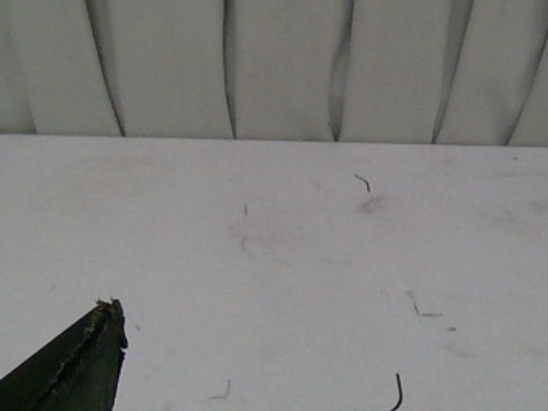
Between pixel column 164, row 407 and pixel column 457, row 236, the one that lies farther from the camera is pixel column 457, row 236.
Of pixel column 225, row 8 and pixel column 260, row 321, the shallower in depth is pixel column 260, row 321.
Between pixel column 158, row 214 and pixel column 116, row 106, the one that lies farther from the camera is pixel column 116, row 106.
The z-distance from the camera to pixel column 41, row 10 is 0.59m.
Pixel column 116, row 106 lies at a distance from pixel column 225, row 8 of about 0.17m.
